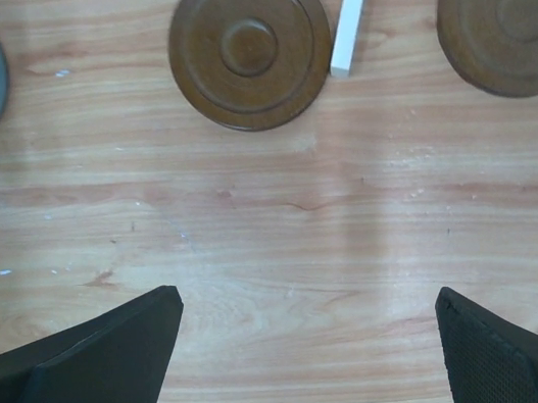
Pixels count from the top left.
**Question:** How far does the hand have to reach forward to get level with the grooved coaster at column 521, row 43? Reply in plain English.
**Answer:** Estimated 20.2 centimetres.

**Question:** Is the separation between the smooth coaster at column 250, row 44 and the tool tip below 9.7 centimetres? True or false?
**Answer:** False.

**Question:** Is the grooved coaster at column 521, row 43 positioned to the left or right of the gripper in this frame? Reply in plain English.
**Answer:** Pretty sure it's right.

